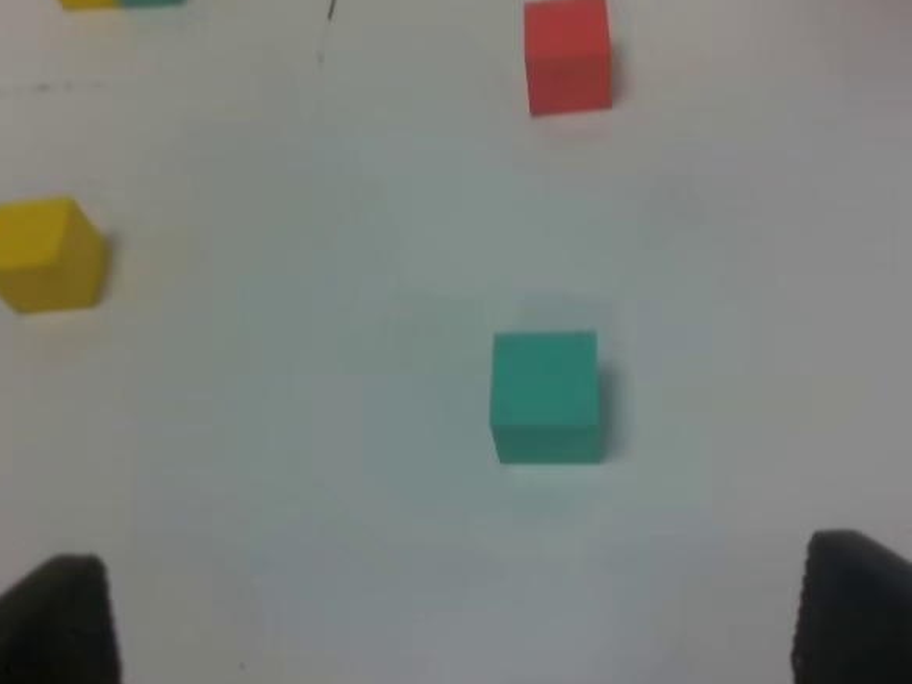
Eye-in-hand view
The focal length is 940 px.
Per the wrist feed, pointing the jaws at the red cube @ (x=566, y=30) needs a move up.
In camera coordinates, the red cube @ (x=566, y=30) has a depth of 45.3 cm.
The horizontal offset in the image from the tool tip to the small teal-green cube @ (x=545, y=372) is 4.9 cm to the right.
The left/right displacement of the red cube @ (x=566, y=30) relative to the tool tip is 7.2 cm to the right.
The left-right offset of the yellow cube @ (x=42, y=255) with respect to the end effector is 17.3 cm to the left.
